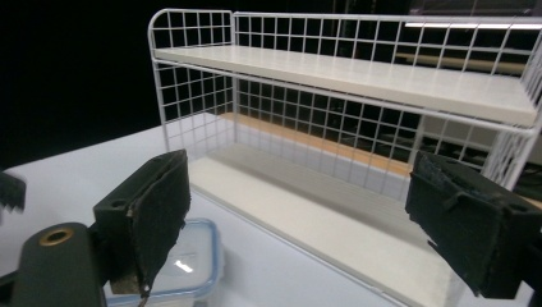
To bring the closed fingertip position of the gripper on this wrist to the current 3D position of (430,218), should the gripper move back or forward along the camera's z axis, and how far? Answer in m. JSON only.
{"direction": "back", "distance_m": 0.028}

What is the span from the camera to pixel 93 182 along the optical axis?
0.439 m

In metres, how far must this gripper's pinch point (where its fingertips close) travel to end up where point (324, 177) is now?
0.348

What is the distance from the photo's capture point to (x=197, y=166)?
0.467m

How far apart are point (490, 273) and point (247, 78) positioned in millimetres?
276

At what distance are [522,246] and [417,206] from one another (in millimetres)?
30

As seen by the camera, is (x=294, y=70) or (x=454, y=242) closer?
(x=454, y=242)

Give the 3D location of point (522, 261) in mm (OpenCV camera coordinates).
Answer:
(57, 25, 63)

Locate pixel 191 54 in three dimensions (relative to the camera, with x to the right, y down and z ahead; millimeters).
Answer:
(-103, -128, 359)

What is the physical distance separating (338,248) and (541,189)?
36.1cm

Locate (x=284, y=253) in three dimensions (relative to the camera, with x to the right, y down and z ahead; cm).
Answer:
(1.6, 11.7, 32.1)

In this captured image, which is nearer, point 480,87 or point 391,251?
point 480,87

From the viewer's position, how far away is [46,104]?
623 millimetres

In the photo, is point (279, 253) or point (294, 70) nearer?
point (294, 70)

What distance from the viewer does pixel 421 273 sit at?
284mm

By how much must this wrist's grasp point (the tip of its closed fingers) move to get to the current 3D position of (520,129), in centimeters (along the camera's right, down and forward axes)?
(15.5, -2.2, 6.8)

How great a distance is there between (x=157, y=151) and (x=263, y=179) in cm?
24.1

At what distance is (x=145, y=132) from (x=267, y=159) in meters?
0.314

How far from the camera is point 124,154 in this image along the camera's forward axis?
1.731 ft

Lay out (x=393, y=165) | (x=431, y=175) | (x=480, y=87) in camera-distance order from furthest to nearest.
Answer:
(x=393, y=165) > (x=480, y=87) > (x=431, y=175)

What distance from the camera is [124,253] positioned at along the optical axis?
0.065 m

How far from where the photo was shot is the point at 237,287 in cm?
28.0

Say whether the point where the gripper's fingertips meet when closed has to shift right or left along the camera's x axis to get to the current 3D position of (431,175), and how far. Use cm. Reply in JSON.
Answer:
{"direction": "right", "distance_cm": 4.0}

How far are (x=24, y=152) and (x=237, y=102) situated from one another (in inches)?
19.66

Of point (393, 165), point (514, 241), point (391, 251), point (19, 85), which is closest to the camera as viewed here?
point (514, 241)

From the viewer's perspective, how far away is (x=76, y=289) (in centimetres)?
4.8

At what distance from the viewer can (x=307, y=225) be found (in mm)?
345
